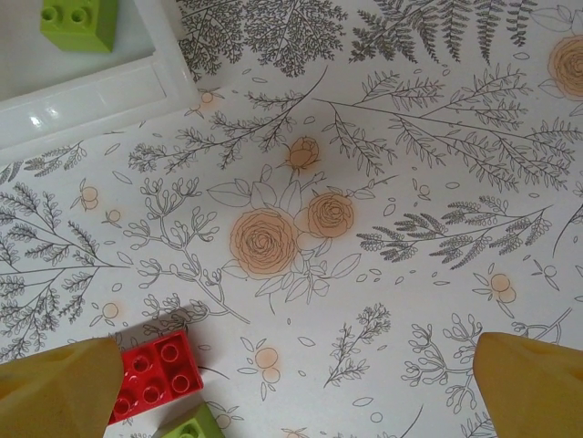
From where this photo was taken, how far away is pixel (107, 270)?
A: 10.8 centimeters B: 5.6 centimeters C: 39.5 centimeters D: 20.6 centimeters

D

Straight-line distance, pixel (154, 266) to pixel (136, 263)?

1.1 centimeters

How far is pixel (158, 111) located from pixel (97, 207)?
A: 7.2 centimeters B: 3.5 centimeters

A

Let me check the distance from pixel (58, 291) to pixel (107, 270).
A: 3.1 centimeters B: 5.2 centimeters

A

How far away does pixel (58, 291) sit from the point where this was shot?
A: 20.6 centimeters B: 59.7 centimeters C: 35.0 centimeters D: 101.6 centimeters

A

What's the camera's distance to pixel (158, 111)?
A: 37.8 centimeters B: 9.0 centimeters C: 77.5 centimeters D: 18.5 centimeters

D

